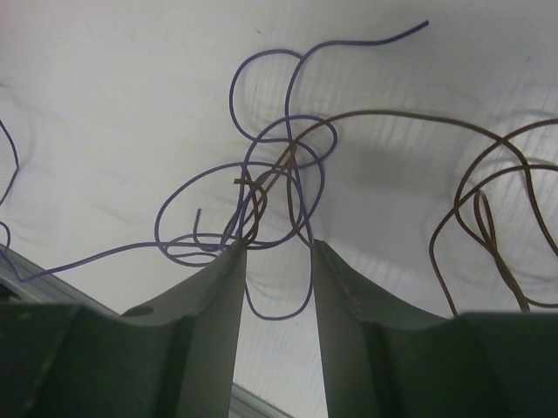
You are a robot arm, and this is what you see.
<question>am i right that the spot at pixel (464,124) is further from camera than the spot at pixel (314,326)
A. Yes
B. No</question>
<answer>B</answer>
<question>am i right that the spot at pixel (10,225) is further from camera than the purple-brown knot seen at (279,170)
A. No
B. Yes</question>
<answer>B</answer>
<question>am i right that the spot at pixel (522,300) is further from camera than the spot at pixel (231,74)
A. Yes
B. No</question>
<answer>B</answer>
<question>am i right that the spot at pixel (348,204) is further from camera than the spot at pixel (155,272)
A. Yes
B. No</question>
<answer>B</answer>
